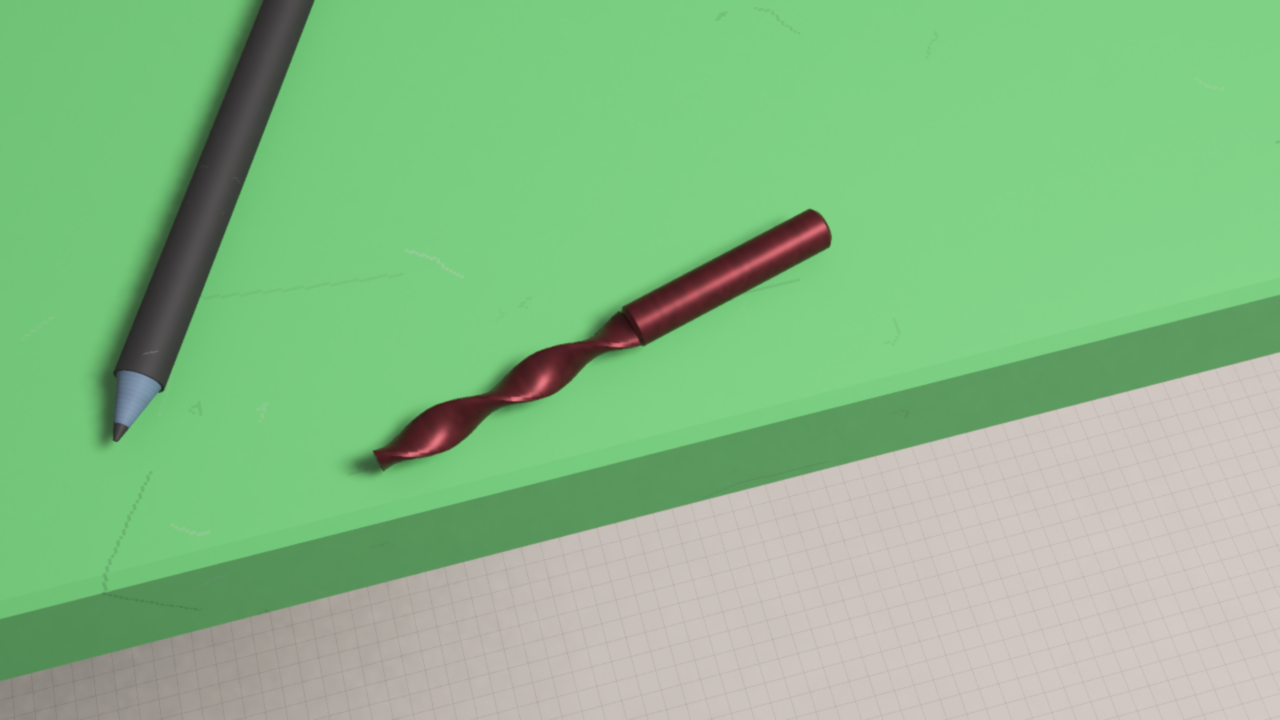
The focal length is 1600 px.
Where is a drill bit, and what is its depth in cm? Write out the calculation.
Pixel: (617, 334)
Opposite edges: (377, 461), (827, 224)
Size in pixels = √((827 − 377)² + (461 − 224)²) = 509 px
Real size ≈ 7.8 cm
Depth = focal length × real size ÷ size in pixels = 1600 × 7.8 ÷ 509 = 24.5 cm
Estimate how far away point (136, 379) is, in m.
0.239
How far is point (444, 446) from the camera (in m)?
0.237
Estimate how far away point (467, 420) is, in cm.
23.8
